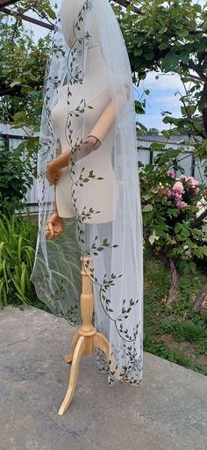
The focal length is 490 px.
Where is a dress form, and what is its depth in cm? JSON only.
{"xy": [93, 160], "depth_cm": 180.7}
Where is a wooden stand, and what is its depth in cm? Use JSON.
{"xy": [83, 336], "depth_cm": 201.8}
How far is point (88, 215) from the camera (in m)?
1.816
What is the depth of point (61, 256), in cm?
210.8
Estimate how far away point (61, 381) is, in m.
2.094
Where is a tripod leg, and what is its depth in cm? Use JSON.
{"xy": [73, 375], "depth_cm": 196.2}
